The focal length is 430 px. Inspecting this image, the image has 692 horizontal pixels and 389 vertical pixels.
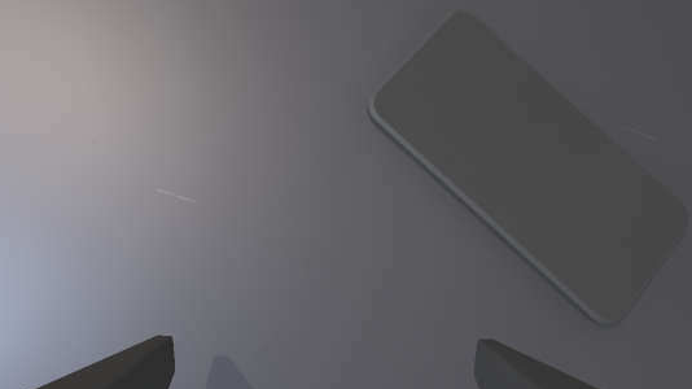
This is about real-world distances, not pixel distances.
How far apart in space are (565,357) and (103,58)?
23.2 cm

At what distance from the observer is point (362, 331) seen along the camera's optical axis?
17.5cm

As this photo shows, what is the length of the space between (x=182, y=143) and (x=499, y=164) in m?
0.134

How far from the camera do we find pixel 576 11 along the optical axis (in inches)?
8.37

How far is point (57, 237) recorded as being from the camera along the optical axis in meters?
0.165

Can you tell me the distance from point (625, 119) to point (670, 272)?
72 millimetres

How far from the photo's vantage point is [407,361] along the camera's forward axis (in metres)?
0.176

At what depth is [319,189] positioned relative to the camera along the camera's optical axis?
0.182 meters

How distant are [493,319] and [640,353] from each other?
2.66 inches

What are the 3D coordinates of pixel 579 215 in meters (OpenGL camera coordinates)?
(0.099, -0.009, -0.187)

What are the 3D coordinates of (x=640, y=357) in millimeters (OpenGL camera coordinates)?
(127, -70, -190)

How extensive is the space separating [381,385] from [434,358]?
2.5 cm

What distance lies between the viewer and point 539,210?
0.185 meters

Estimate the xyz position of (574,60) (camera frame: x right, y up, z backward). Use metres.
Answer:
(0.107, 0.063, -0.208)

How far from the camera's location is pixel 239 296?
6.72 inches

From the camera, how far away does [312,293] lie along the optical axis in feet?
0.574

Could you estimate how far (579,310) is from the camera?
0.611ft

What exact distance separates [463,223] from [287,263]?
7.7cm
